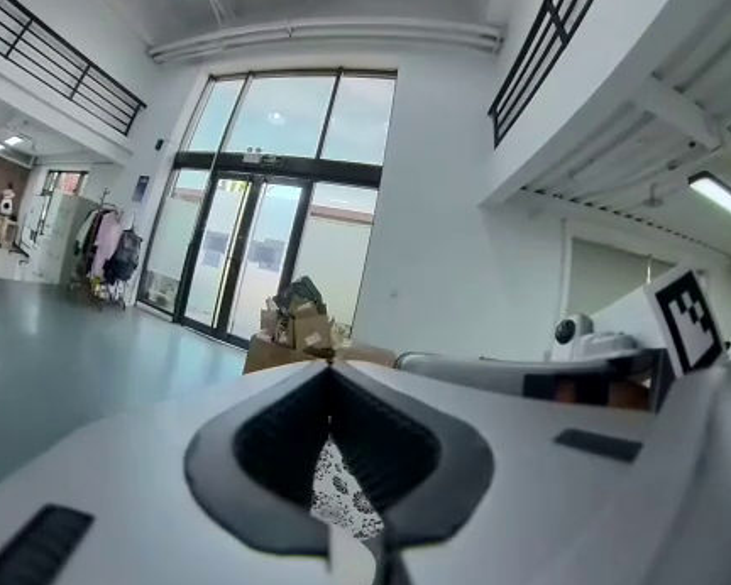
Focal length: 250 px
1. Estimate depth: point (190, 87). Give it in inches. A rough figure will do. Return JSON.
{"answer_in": 110}
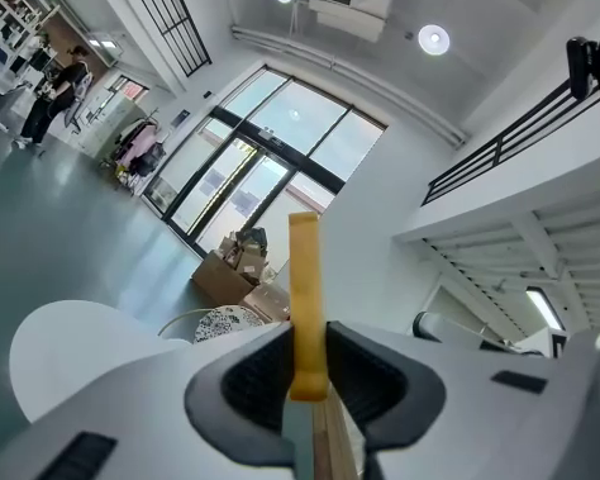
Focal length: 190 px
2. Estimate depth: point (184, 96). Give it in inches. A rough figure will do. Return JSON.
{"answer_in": 133}
